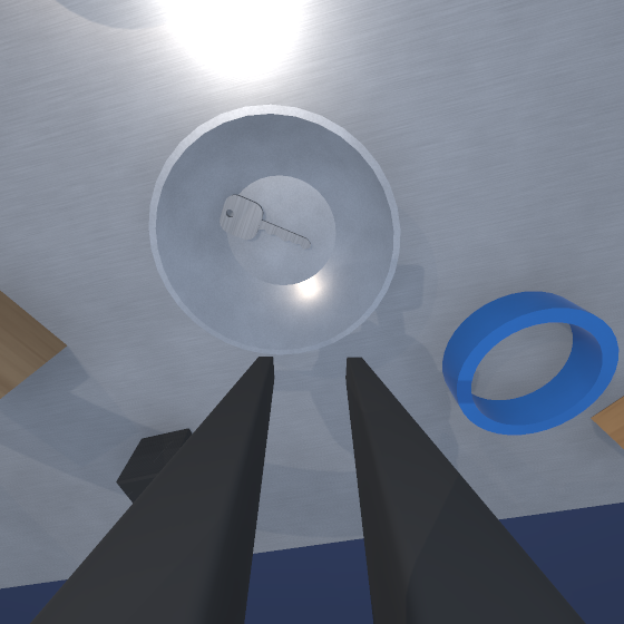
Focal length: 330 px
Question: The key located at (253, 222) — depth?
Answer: The depth is 16.9 centimetres.

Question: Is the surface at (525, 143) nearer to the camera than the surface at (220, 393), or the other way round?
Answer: The surface at (525, 143), by the look of it.

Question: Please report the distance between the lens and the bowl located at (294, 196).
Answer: I'd estimate 16.9 centimetres.

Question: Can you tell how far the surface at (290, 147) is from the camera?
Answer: Around 14.9 centimetres.

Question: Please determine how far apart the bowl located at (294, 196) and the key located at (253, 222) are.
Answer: They're about 2.5 centimetres apart.

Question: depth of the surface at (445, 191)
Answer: Somewhere near 17.2 centimetres.

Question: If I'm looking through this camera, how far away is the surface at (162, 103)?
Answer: Looks like 15.4 centimetres.

